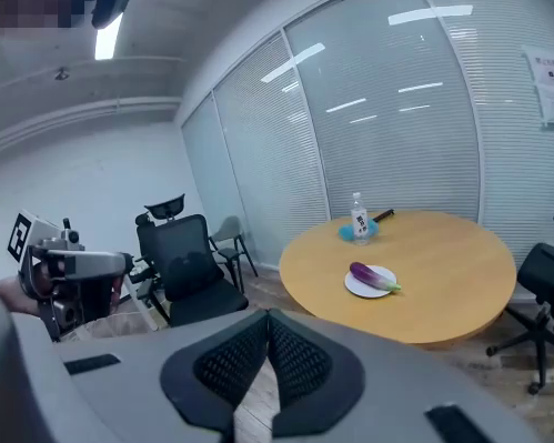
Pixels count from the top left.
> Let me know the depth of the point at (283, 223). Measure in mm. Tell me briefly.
Depth: 1742 millimetres.
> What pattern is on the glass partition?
thin horizontal lines
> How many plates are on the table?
There is one plate on the table.
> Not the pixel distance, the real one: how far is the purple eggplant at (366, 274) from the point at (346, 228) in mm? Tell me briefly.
It comes to 416 millimetres.
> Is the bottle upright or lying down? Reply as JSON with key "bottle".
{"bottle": "upright"}
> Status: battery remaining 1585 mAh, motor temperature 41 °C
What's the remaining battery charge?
1585 mAh
